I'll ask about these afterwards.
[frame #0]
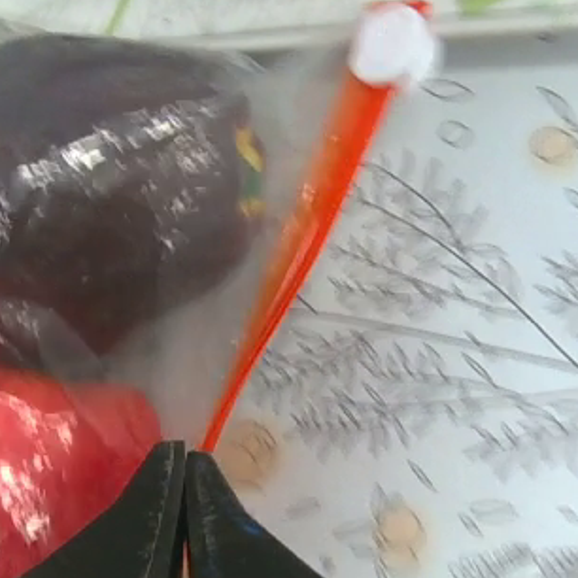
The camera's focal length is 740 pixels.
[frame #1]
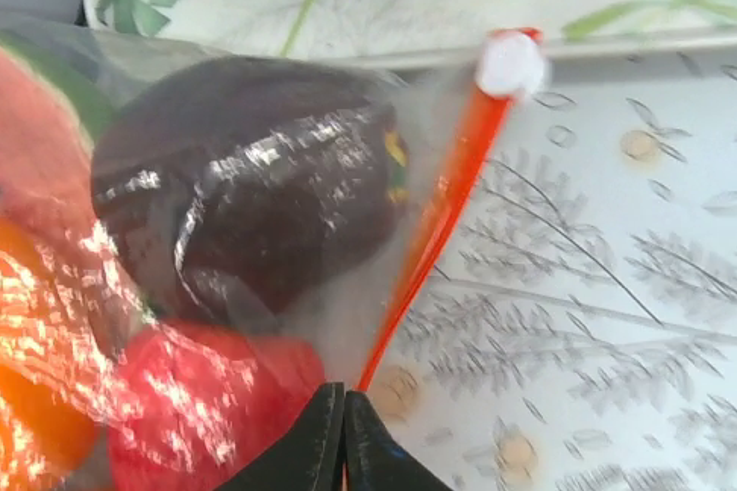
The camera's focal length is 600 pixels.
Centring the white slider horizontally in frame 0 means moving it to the left.
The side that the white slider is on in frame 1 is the right.
